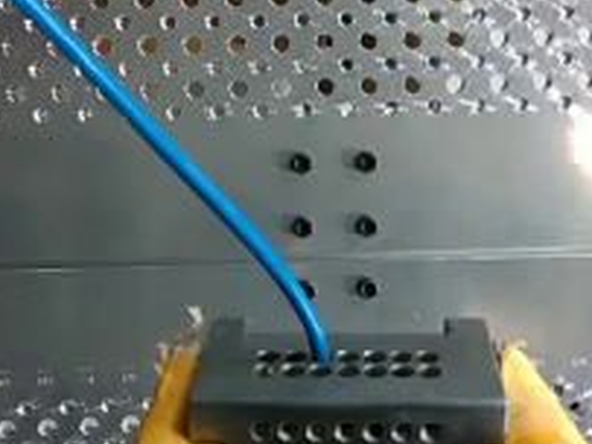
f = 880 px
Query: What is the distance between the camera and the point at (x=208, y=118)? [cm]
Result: 40.9 cm
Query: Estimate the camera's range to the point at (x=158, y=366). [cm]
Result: 42.7 cm
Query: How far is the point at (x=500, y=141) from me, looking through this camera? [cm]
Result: 40.8 cm
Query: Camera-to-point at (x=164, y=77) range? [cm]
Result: 40.5 cm
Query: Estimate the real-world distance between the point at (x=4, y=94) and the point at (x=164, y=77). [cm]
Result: 7.3 cm
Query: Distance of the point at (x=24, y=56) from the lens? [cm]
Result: 40.5 cm
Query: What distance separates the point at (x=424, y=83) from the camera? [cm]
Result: 40.4 cm
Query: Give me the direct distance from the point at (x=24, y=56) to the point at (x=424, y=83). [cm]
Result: 18.1 cm
